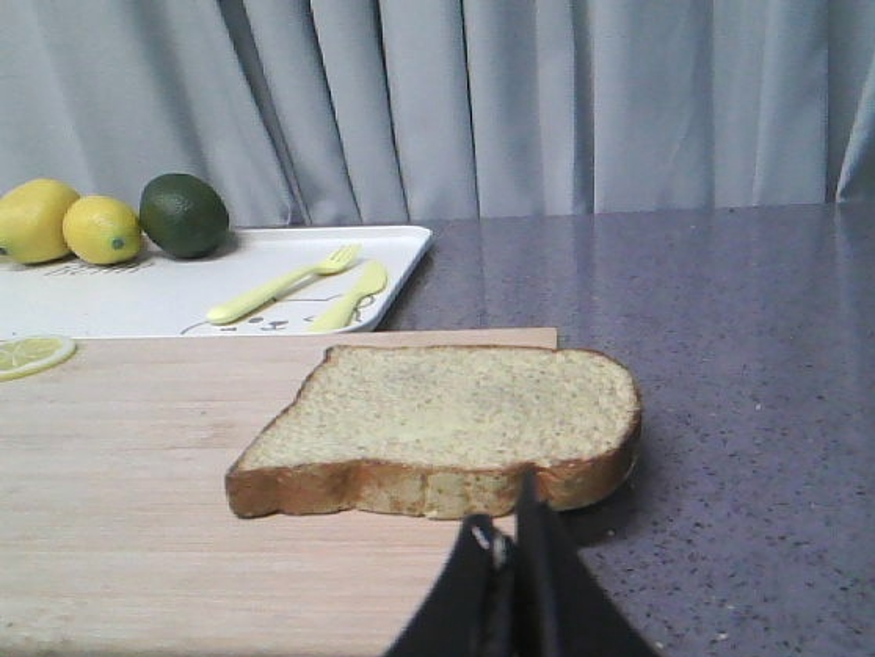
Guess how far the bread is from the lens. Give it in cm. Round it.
Around 28 cm.
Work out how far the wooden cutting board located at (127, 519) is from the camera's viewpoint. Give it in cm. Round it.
Around 28 cm.
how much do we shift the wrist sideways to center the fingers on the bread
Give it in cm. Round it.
2 cm to the left.
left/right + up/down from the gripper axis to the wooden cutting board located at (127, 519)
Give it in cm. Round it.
13 cm to the left and 8 cm down.
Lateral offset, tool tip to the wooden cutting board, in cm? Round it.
13 cm to the left.
